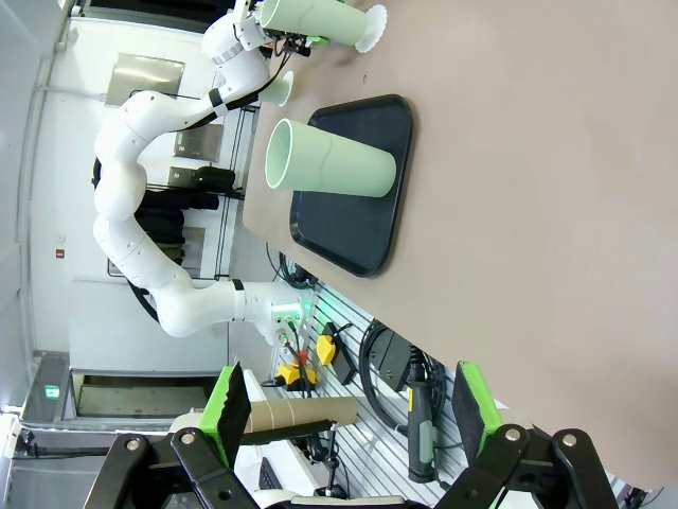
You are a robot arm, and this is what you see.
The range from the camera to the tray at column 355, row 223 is 59 cm.
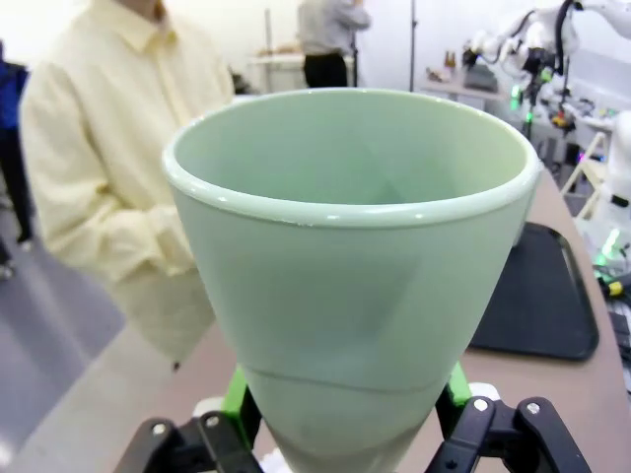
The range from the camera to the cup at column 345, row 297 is 6 cm.
